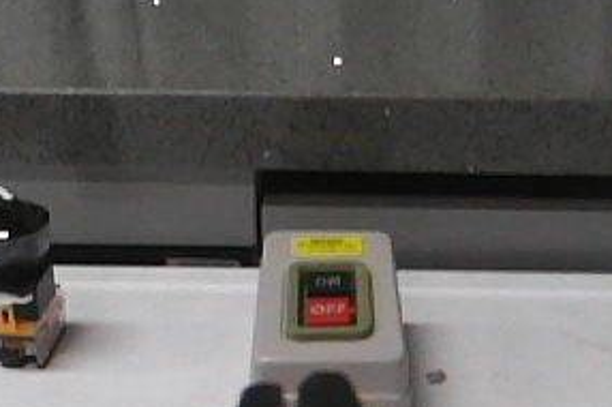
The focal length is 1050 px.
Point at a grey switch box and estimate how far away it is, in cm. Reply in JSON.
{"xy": [328, 313], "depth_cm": 39.9}
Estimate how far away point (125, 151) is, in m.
0.507
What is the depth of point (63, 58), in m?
0.542
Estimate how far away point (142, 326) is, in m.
0.486
